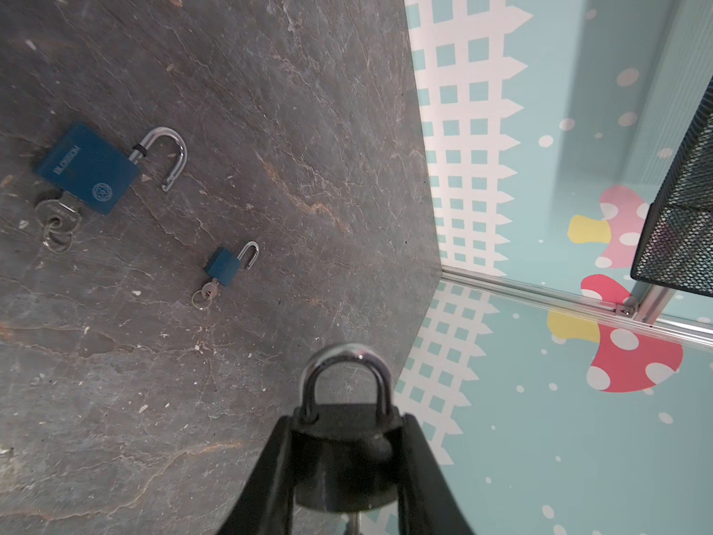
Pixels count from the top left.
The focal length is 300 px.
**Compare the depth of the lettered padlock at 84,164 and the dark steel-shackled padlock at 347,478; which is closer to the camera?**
Pretty sure it's the dark steel-shackled padlock.

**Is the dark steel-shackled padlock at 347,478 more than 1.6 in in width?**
no

